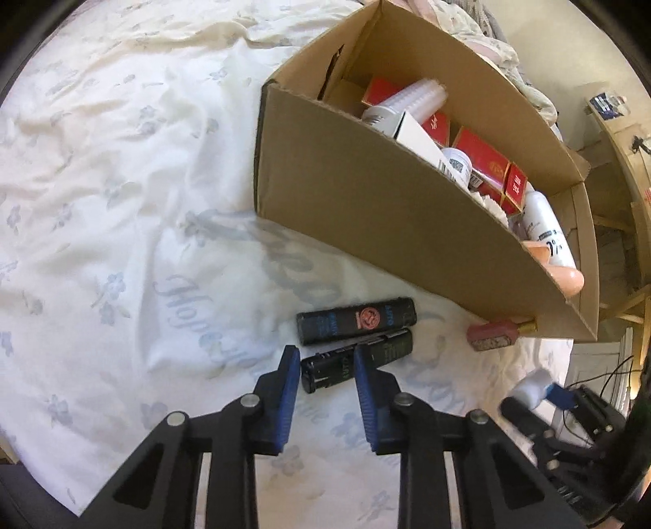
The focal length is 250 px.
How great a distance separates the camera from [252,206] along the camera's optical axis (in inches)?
5.33

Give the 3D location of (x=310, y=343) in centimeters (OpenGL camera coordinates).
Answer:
(-0.9, -3.1, -13.3)

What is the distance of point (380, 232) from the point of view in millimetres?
112

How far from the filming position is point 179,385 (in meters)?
0.11

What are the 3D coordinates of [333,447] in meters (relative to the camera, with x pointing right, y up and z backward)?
(0.004, -0.097, -0.129)

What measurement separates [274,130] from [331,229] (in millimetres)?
65

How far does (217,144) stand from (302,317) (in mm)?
121

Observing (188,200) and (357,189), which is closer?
(357,189)

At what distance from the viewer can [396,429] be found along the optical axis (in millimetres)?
68

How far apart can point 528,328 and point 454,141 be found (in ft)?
0.56

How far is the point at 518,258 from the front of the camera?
0.08 metres

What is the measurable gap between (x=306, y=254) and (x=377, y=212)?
0.06 metres

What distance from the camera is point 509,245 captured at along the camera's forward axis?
0.08m

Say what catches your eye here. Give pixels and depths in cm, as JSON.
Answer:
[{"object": "cardboard box", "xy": [366, 212], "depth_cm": 10.0}]

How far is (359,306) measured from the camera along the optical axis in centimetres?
14.5

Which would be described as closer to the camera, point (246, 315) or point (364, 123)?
point (364, 123)

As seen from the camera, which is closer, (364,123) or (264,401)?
(364,123)

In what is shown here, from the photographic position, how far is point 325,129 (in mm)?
62
